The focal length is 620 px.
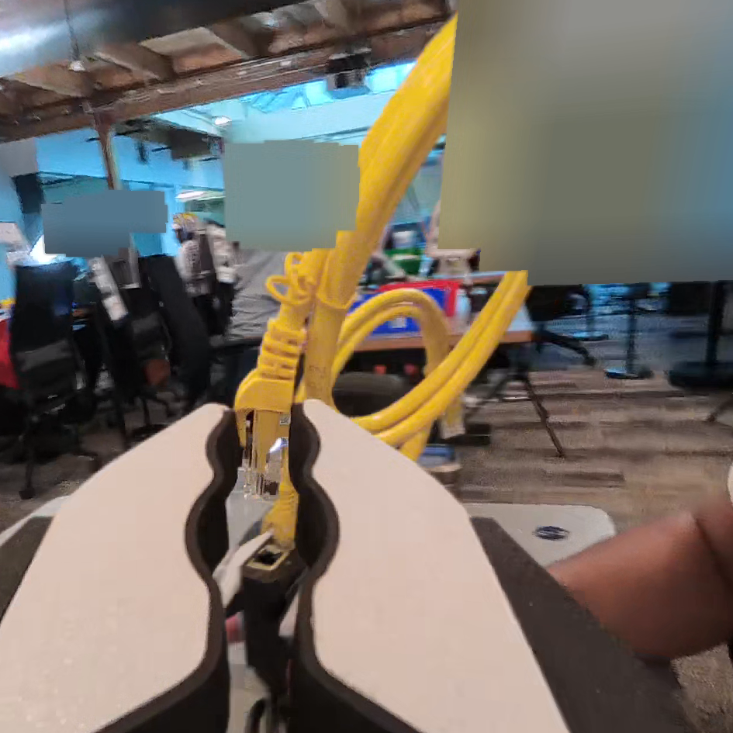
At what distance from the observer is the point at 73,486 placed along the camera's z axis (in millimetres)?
2771

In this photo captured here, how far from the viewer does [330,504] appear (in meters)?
0.09

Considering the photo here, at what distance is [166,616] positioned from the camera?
0.07 meters

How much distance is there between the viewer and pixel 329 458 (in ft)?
0.35

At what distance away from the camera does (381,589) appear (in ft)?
0.26

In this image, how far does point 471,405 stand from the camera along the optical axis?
3.53 metres

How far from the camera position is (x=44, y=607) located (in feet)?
0.23

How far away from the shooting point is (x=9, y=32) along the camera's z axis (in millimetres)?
4536
